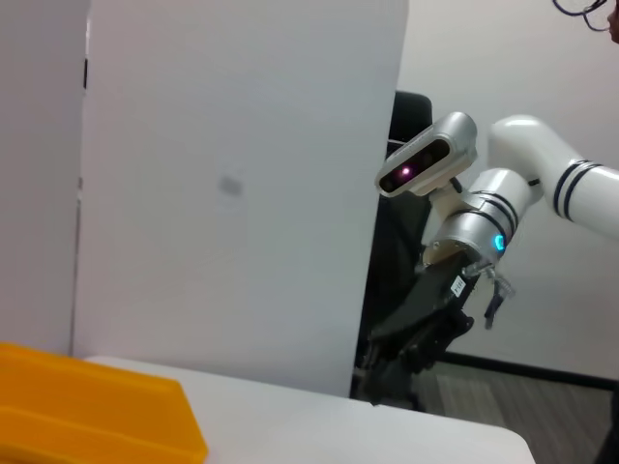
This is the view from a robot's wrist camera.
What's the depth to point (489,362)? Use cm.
290.5 cm

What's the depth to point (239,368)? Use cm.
84.4 cm

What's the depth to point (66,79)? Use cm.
73.7 cm

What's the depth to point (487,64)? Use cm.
246.5 cm

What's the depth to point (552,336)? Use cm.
282.9 cm

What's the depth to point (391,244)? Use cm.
219.2 cm

